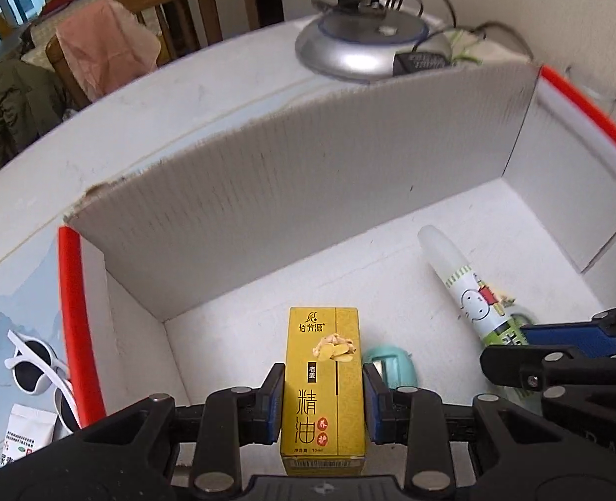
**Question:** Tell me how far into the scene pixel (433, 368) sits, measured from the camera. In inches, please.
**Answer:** ~7.7 inches

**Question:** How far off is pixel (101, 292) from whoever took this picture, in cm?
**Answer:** ~13.9 centimeters

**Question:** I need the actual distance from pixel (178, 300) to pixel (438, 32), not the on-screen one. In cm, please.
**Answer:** ~38.2 centimeters

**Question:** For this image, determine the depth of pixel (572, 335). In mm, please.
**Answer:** ~129 millimeters

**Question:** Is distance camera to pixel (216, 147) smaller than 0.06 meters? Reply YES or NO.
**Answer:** NO

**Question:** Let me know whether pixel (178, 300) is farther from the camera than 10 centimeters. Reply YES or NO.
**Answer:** YES

